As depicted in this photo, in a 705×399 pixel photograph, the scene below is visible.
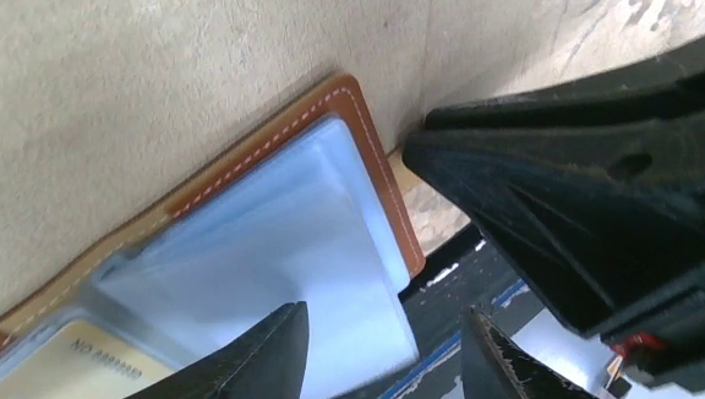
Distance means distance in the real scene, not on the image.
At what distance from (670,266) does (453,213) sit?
0.360 feet

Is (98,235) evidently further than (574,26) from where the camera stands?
No

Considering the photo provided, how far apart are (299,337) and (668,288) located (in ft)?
0.291

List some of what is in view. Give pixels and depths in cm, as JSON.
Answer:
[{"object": "pale grey-blue credit card", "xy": [277, 227], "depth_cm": 14.9}, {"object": "tan insert", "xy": [69, 365], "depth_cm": 13.5}]

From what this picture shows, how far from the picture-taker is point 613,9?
21.1 cm

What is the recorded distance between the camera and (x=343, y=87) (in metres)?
0.141

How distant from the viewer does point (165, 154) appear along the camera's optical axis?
12.8 centimetres

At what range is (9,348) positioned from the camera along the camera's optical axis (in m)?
0.126

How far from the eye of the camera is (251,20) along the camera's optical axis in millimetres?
123

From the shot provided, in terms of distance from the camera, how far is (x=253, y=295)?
0.157 m

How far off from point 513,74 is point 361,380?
0.134 m

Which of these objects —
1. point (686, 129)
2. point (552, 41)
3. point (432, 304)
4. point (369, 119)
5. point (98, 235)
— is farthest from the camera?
point (432, 304)

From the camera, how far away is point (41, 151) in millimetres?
112

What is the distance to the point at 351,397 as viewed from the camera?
240mm

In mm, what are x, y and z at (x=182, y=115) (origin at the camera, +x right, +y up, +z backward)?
(-38, 19, -125)

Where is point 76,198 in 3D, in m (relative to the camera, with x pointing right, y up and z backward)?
(-0.059, 0.000, -0.121)

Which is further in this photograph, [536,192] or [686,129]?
[536,192]

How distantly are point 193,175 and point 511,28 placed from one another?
4.51 inches
